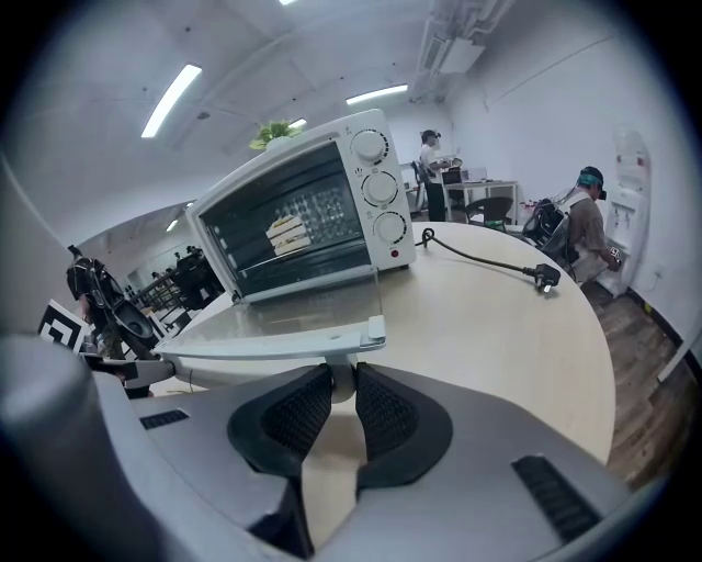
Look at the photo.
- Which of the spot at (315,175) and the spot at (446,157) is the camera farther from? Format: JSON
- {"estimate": "spot at (446,157)"}
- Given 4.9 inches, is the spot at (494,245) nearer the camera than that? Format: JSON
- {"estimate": false}
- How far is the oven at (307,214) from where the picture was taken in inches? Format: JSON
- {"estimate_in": 12.2}
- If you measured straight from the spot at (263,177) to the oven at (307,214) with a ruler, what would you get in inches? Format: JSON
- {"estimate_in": 4.2}
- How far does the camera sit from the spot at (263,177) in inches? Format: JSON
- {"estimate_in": 9.6}
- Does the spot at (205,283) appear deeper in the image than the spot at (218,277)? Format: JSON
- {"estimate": true}
